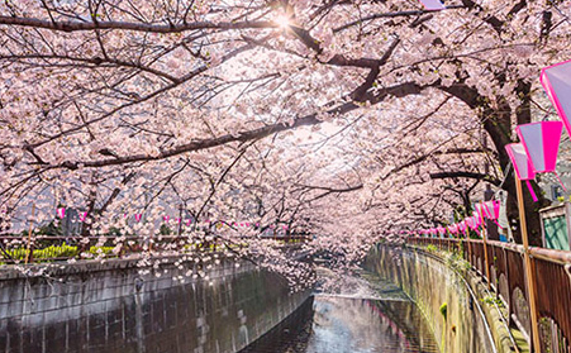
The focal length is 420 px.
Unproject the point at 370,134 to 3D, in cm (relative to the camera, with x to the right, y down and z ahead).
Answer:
(243, -121, 1205)

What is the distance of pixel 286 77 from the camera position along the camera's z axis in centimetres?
739

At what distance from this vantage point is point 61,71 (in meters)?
5.19

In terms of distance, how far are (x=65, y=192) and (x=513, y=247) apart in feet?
39.5

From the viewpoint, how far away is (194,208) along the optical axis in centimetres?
1492

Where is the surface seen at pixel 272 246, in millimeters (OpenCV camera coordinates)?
(-793, 4166, 25204)

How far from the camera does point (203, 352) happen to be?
1652cm

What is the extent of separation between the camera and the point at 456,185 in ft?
62.8

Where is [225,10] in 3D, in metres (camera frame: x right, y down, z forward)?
(-0.87, -2.42, 5.93)

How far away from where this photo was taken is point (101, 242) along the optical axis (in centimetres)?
1139

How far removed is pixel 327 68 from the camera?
712cm

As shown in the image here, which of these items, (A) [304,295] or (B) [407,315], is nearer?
(B) [407,315]

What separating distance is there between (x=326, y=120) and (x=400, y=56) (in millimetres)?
2278

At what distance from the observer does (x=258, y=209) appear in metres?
23.2

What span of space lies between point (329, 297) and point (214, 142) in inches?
1298

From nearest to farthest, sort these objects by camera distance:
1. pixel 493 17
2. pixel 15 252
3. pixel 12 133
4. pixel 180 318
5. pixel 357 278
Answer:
pixel 12 133 < pixel 493 17 < pixel 15 252 < pixel 180 318 < pixel 357 278

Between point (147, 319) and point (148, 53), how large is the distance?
34.7 ft

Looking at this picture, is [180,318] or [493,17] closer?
[493,17]

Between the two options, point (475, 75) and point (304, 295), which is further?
point (304, 295)

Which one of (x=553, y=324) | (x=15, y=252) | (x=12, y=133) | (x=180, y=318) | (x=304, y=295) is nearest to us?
(x=553, y=324)

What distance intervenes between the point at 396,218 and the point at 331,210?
490 cm

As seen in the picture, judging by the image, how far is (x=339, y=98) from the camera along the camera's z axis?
6.65 meters

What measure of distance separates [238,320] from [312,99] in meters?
15.4
